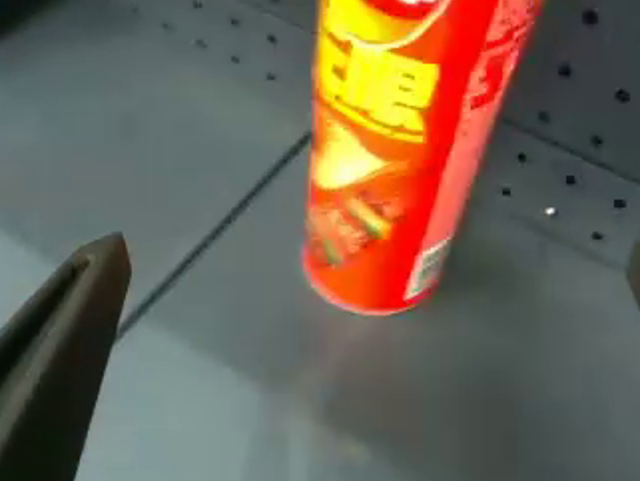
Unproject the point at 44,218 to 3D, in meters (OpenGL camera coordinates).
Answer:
(-0.132, 0.010, -0.323)

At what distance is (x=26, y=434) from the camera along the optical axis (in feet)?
0.268

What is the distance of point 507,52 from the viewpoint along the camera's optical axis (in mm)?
201

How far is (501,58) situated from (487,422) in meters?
0.151

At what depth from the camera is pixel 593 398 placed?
0.285 m

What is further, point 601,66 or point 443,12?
point 601,66

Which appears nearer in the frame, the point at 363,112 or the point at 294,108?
the point at 363,112

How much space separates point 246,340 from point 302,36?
0.164 meters

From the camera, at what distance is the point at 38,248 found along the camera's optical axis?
311 millimetres

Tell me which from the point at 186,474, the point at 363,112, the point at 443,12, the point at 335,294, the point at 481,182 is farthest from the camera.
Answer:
the point at 481,182

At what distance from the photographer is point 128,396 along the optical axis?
10.54 inches

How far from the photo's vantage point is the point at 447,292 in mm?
313

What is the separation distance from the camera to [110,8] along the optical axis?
41.7cm

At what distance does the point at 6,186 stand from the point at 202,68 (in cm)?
13.3

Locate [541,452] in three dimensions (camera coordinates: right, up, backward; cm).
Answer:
(9.2, -8.8, -26.7)

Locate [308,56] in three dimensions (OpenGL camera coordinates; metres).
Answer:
(-0.005, 0.096, -0.356)

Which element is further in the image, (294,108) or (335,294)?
(294,108)

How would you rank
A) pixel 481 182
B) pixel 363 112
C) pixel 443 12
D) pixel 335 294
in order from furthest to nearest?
pixel 481 182 → pixel 335 294 → pixel 363 112 → pixel 443 12

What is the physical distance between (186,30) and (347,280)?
19.8 cm

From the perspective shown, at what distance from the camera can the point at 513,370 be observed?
0.951 feet

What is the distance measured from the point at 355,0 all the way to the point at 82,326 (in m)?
0.127

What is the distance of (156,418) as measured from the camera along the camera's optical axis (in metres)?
0.263
